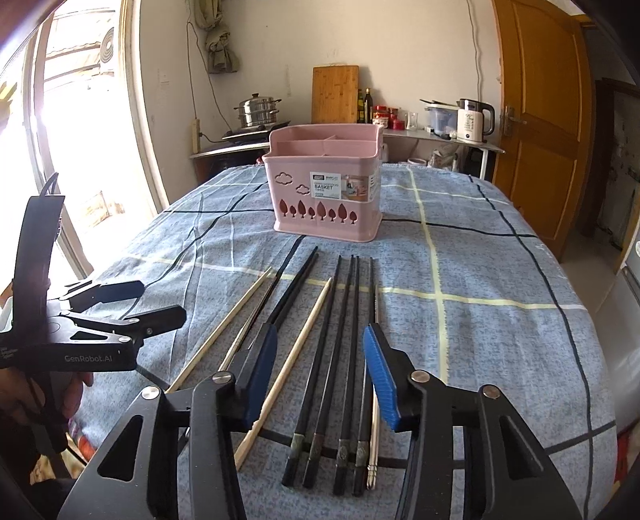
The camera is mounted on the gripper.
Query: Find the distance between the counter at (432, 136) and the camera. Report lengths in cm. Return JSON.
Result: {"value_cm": 105.4}
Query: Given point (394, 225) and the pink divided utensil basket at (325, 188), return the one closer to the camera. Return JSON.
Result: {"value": "pink divided utensil basket at (325, 188)"}
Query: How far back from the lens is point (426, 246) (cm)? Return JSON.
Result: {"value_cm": 27.8}
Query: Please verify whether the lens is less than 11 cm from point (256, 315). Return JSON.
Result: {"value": false}
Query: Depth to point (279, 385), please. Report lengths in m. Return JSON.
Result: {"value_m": 0.164}
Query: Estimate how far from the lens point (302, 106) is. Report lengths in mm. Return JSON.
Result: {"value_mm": 1426}
